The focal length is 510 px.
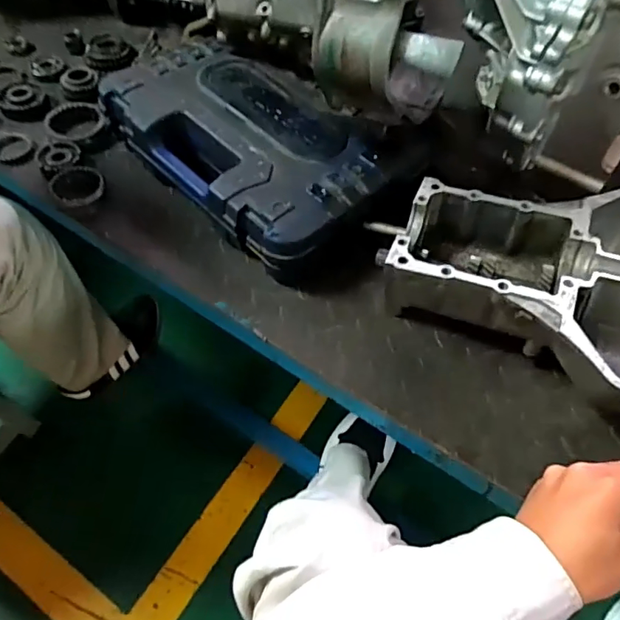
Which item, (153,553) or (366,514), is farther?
(153,553)

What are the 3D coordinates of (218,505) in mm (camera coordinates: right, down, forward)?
(-198, 421, 1093)

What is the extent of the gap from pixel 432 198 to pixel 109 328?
0.612 metres

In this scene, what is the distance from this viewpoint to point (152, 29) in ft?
2.828

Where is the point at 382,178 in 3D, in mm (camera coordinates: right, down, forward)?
(86, -155, 597)

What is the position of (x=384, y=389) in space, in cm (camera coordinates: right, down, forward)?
(7.9, 8.4, 53.4)

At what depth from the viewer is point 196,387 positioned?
42.61 inches

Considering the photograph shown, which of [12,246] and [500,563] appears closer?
[500,563]

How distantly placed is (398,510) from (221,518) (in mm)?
400

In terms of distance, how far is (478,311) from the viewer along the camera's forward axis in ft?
1.698

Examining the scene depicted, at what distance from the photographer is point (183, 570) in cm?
103.0

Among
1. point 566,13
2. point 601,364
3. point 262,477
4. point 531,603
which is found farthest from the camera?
point 262,477

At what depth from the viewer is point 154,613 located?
986 millimetres

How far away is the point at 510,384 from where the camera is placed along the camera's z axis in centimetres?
53.7

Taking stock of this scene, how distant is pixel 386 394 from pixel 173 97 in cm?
44.4

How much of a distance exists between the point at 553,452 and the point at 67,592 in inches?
39.18

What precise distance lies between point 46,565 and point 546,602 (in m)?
1.036

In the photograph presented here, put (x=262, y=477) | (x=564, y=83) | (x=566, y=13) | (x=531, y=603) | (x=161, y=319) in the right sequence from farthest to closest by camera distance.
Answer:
(x=262, y=477), (x=161, y=319), (x=564, y=83), (x=566, y=13), (x=531, y=603)

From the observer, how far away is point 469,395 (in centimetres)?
52.6

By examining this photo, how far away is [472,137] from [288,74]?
269 mm

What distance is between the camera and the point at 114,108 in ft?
2.103

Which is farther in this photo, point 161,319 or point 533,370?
point 161,319

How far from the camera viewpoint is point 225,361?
109.3cm
